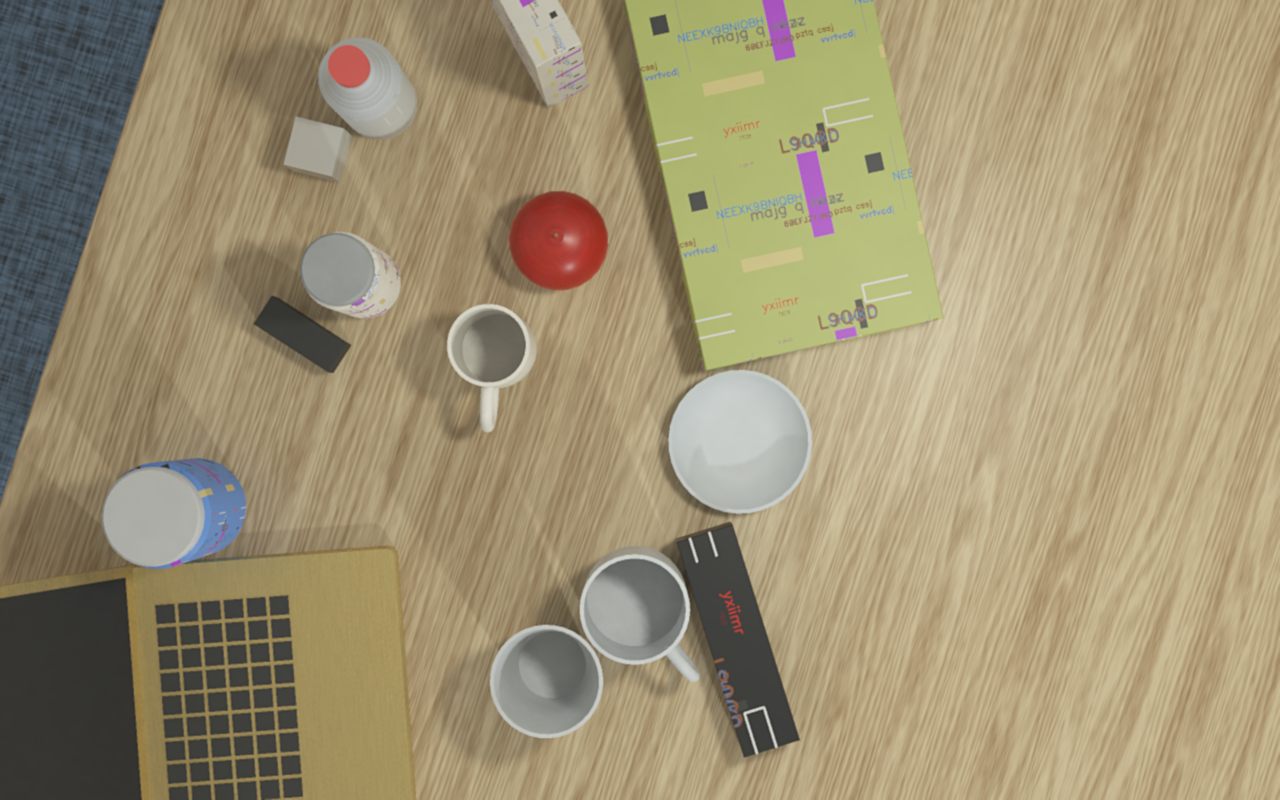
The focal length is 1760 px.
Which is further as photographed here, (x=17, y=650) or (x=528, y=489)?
(x=528, y=489)

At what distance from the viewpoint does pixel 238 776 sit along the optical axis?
1.46 meters

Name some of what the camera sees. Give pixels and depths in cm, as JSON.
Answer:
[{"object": "block", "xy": [302, 334], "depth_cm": 145.3}, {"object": "cup", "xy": [546, 681], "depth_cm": 147.3}]

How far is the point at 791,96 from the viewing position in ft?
4.67

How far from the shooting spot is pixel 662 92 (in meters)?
1.42

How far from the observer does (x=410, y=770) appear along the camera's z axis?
1465 millimetres

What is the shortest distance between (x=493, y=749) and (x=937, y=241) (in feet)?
1.86

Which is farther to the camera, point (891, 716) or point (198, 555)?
point (891, 716)

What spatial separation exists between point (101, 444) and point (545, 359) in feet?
1.25

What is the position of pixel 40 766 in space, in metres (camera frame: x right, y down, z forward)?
(-0.464, 0.283, 1.361)

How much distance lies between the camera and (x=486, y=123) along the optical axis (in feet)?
4.85

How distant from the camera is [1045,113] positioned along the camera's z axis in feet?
4.85

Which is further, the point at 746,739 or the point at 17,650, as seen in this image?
the point at 746,739

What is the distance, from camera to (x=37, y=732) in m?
1.36

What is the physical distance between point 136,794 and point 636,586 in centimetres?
44.6

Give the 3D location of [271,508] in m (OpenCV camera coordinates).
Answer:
(-0.309, 0.091, 1.478)

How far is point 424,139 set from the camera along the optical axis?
4.854ft

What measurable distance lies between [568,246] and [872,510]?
0.34 meters
